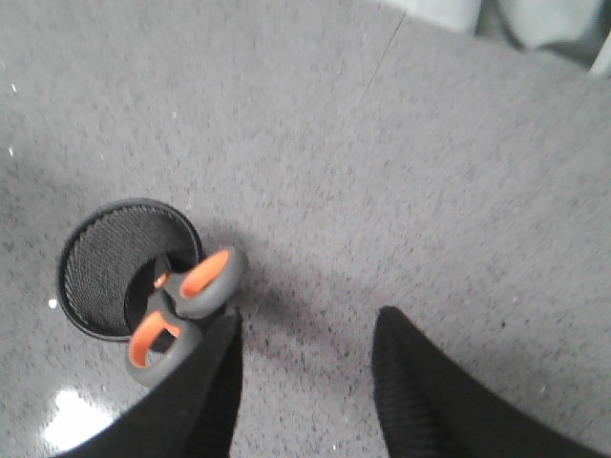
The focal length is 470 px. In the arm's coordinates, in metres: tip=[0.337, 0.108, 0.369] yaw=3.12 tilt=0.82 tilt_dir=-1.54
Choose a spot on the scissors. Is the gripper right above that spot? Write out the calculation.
Scissors: at (185, 298)
Going straight down, the gripper lands at: (332, 414)
Error right in the image: about -0.067 m
Error up in the image: about 0.045 m
Image right, in the arm's axes = (cos(yaw), sin(yaw)) = (cos(3.12), sin(3.12)) = (-1.000, 0.022)
Image up, in the arm's axes = (-sin(yaw), cos(yaw)) = (-0.022, -1.000)
Move = error right * image right + error up * image up = -0.067 * (-1.000, 0.022) + 0.045 * (-0.022, -1.000) = (0.066, -0.046) m
Target = tip + move = (0.337, 0.108) + (0.066, -0.046) = (0.403, 0.062) m
Distance to move = sqrt(0.066^2 + (-0.046)^2) = 0.080 m
Lined up (within 0.02 m)? 0.080 >= 0.02, so no
